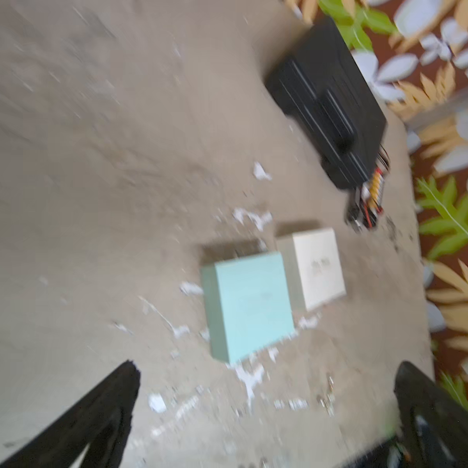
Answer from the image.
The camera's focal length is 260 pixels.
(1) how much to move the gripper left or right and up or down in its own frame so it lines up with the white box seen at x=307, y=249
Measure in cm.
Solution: Move 5.1cm to the right and 9.2cm down.
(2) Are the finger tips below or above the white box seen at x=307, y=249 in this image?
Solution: In the image, the finger tips are below the white box seen at x=307, y=249.
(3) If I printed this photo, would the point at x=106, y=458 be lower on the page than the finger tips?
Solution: Yes.
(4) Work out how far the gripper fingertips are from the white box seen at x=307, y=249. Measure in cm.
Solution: 26.1cm from the fingertips.
